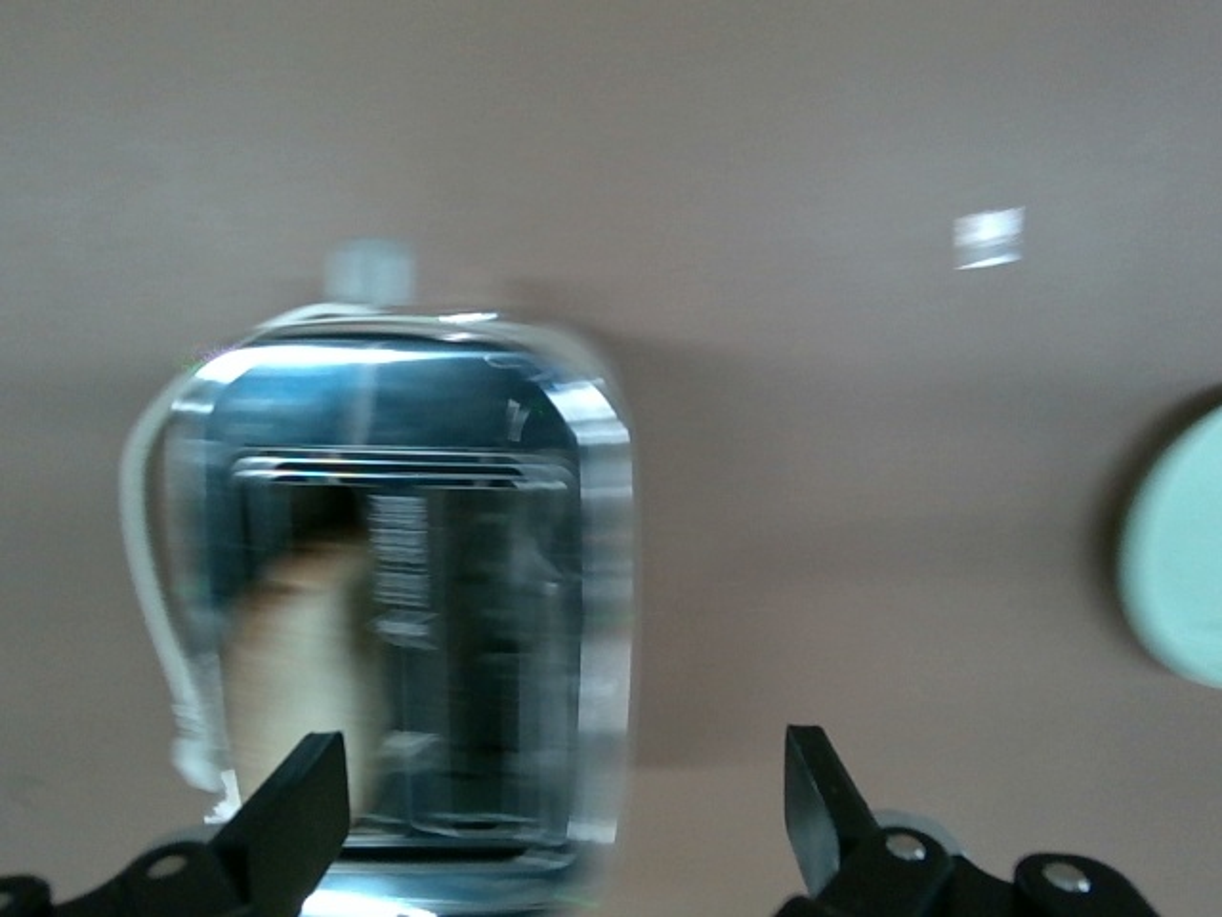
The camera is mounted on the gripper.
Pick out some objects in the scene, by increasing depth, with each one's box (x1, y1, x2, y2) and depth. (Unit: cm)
- silver toaster: [124, 306, 636, 917]; 26.7 cm
- light green plate: [1117, 409, 1222, 688]; 45.7 cm

